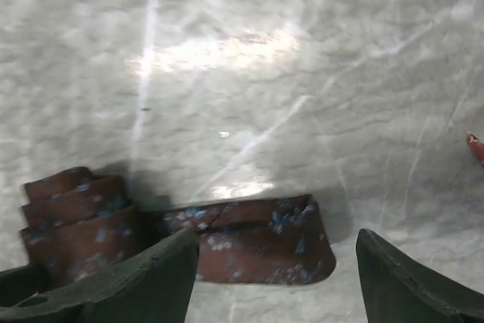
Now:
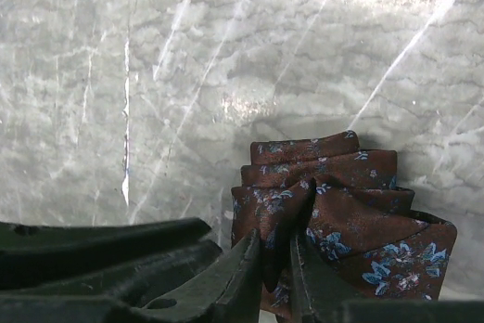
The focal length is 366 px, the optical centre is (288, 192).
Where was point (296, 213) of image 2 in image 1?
moved
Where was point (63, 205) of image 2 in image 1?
out of view
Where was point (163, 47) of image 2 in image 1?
out of view
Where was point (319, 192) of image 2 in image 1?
moved
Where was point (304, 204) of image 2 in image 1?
moved
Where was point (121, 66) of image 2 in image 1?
out of view
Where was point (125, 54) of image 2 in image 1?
out of view
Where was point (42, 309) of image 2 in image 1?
on the gripper
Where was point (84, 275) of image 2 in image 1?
out of view
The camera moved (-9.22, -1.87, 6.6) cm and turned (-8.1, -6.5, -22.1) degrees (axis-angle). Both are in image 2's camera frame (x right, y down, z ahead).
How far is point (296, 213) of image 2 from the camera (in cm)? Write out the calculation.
Same point in image 1: it moved, so can't triangulate
Estimated depth ≈ 14.1 cm
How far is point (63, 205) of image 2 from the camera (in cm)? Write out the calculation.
Same point in image 1: out of view, so can't triangulate
Estimated depth ≈ 29.5 cm
